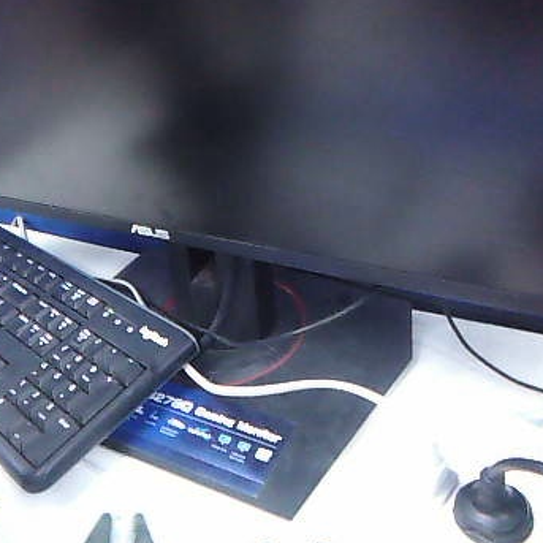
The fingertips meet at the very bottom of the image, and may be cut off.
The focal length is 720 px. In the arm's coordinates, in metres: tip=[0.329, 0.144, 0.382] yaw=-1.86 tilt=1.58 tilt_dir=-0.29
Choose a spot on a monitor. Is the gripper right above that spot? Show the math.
Monitor: at (306, 54)
Where the gripper would land: below the image
Offset right in the image ≈ 0.050 m
Offset up in the image ≈ 0.248 m
Image right, in the arm's axes = (cos(yaw), sin(yaw)) = (cos(-1.86), sin(-1.86)) = (-0.285, -0.958)
Image up, in the arm's axes = (-sin(yaw), cos(yaw)) = (0.958, -0.285)
Move = offset right × image right + offset up × image up = 0.050 × (-0.285, -0.958) + 0.248 × (0.958, -0.285) = (0.223, -0.119) m
Goal = tip + move = (0.329, 0.144) + (0.223, -0.119) = (0.552, 0.025) m
Length of the move = √(0.223² + (-0.119)²) = 0.253 m
Lined up (within 0.02 m)? 0.253 ≥ 0.02, so no
